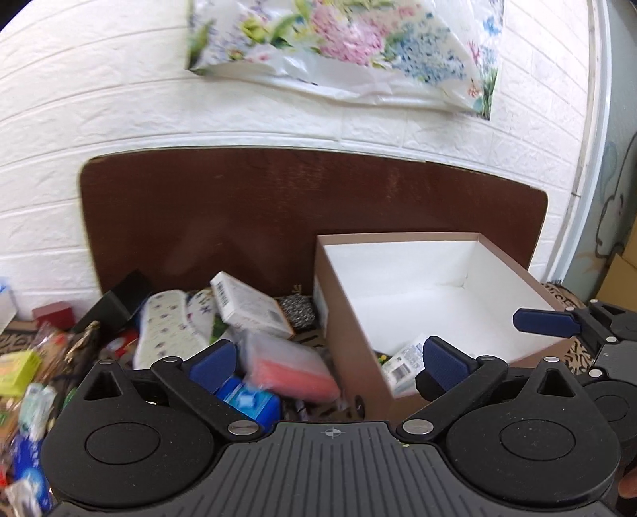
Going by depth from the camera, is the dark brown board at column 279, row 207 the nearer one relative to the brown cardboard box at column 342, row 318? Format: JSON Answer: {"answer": false}
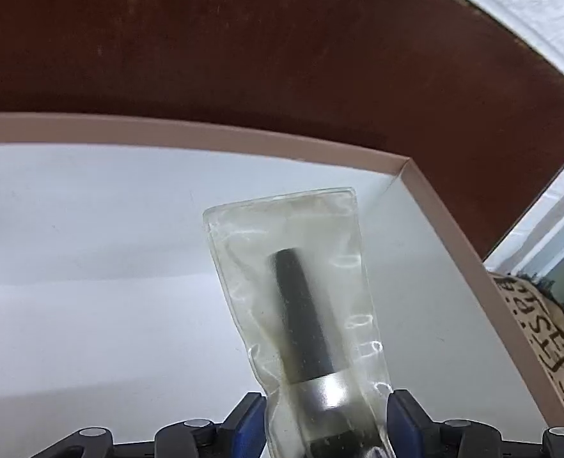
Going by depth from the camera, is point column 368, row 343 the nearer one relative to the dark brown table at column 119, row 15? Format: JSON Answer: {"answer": true}
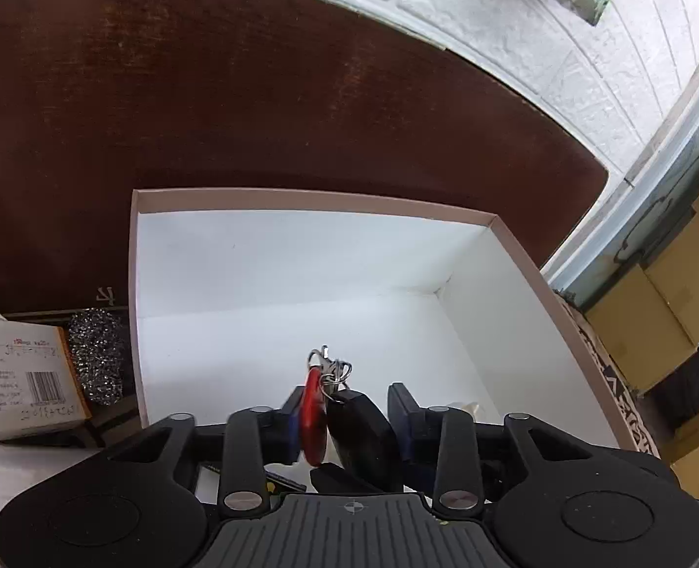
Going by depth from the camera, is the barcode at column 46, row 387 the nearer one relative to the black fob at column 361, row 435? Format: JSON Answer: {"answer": false}
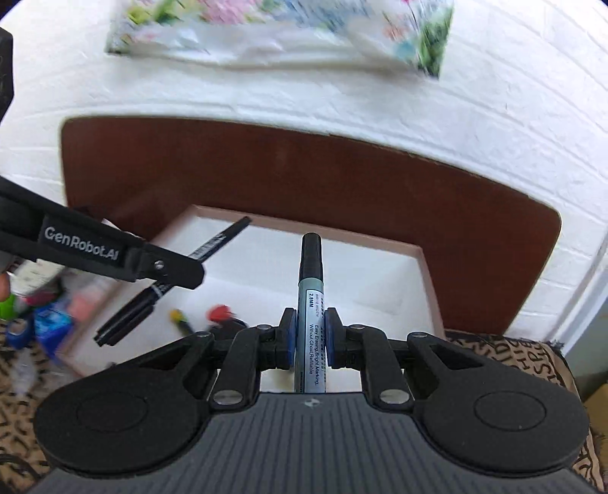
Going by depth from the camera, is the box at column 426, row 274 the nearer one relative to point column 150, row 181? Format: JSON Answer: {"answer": true}
